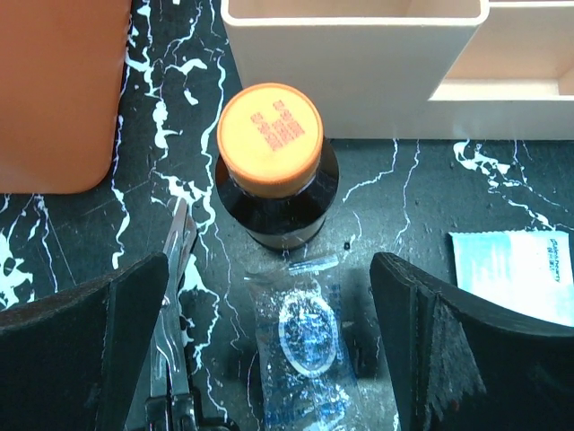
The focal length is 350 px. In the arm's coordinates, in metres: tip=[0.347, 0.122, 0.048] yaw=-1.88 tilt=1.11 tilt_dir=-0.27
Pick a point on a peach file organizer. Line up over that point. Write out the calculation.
Peach file organizer: pixel (63, 47)
Going straight down, the gripper lands at: (275, 266)
Offset right in the image ≈ -0.086 m
Offset up in the image ≈ 0.087 m
Image right, in the arm's axes = (cos(yaw), sin(yaw)) = (cos(-1.88), sin(-1.88)) = (-0.304, -0.953)
Image up, in the arm's axes = (-sin(yaw), cos(yaw)) = (0.953, -0.304)
Move = offset right · image right + offset up · image up = -0.086 · (-0.304, -0.953) + 0.087 · (0.953, -0.304) = (0.109, 0.056) m
Target = tip + move = (0.347, 0.122) + (0.109, 0.056) = (0.456, 0.178) m
Distance to move = √(0.109² + 0.056²) = 0.123 m
Lined up to begin with (within 0.02 m)? 0.123 ≥ 0.02, so no
